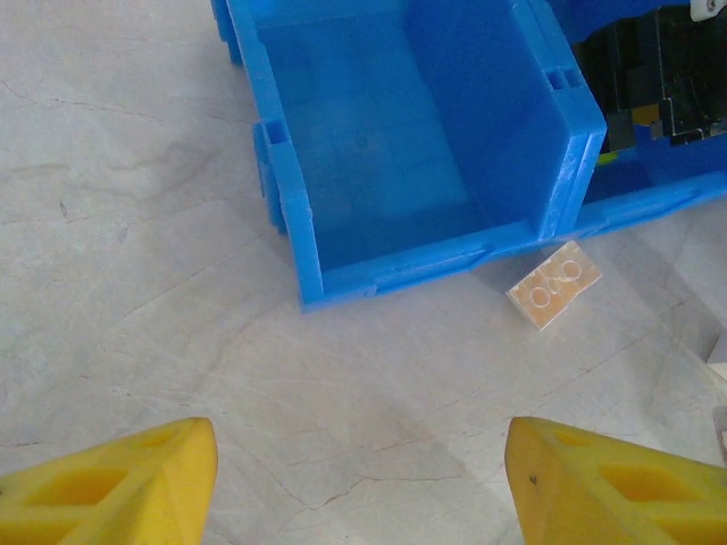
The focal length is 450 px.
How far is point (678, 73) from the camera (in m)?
0.215
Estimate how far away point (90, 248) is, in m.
0.278
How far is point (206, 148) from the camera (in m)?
0.307
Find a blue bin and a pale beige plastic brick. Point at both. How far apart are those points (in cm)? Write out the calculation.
Blue bin: at (429, 131), depth ≈ 33.2 cm
Pale beige plastic brick: at (566, 273), depth ≈ 29.6 cm
Gap across the image ≈ 13.6 cm
Depth gap = 33.2 - 29.6 = 3.6 cm
Distance = √(gap across the image² + depth gap²) = √(13.6² + 3.6²) = 14.1 cm
